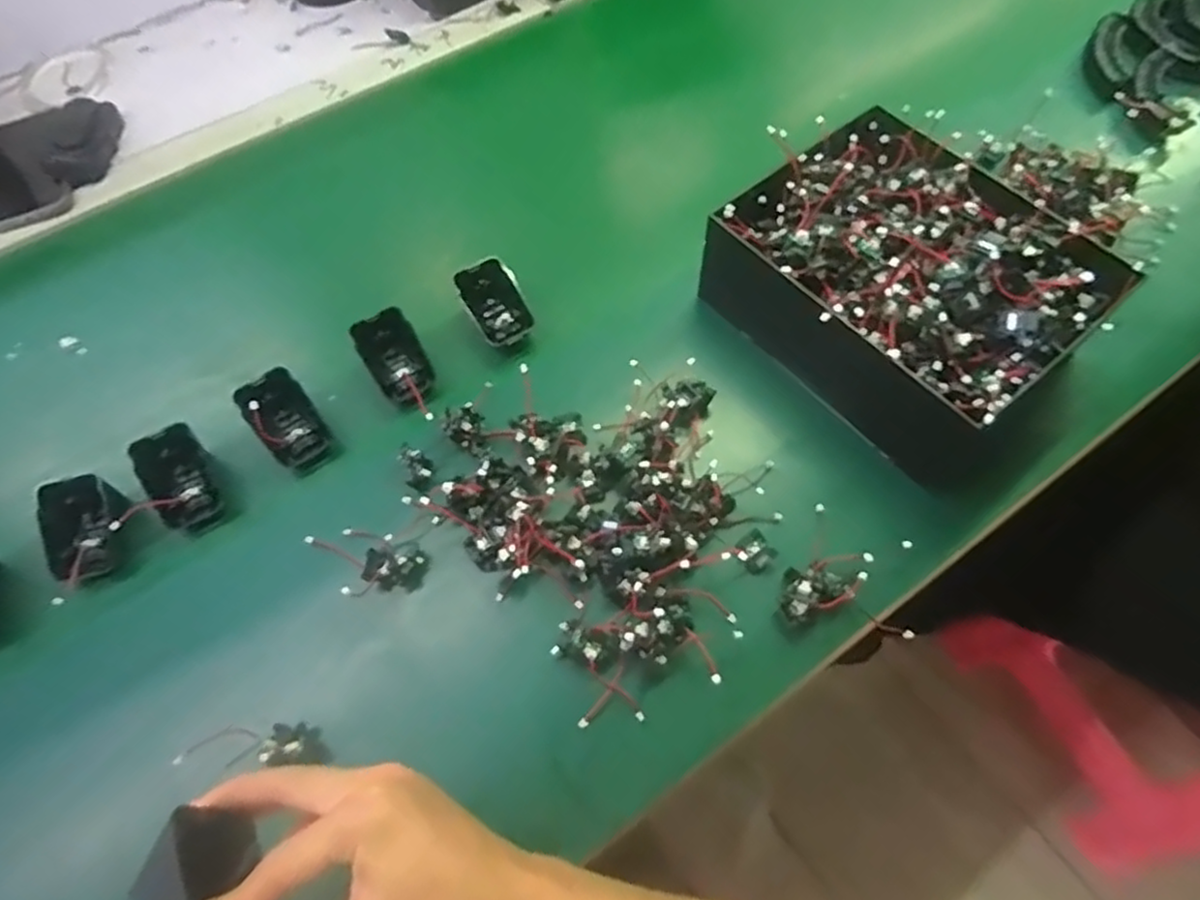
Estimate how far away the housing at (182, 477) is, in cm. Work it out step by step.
Edge pixels: (156, 433), (204, 529)
Actual span: about 7.7 cm
Span in pixels = sqrt((204 - 156)^2 + (529 - 433)^2) = 107 px
Focal length: about 700 px
Depth = focal length * actual span / span in pixels = 700 * 7.7 / 107 = 50.4 cm
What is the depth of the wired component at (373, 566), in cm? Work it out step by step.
Edge pixels: (303, 539), (429, 568)
Actual span: about 8.6 cm
Span in pixels = sqrt((429 - 303)^2 + (568 - 539)^2) = 129 px
Depth = focal length * actual span / span in pixels = 700 * 8.6 / 129 = 46.7 cm
